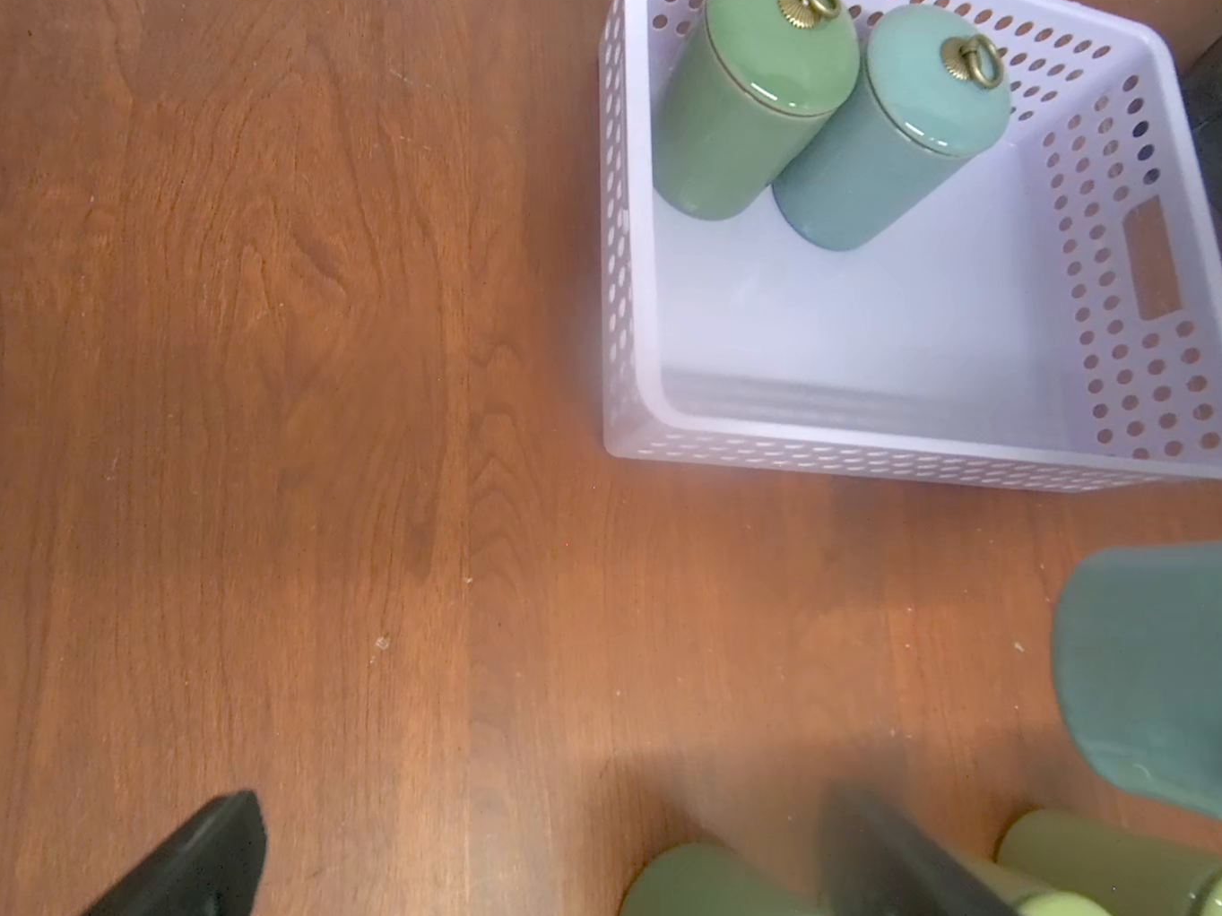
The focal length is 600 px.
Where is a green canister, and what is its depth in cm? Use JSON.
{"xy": [765, 73], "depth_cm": 26.8}
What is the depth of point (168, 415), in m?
0.260
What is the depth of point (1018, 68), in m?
0.375
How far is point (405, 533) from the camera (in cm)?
27.4
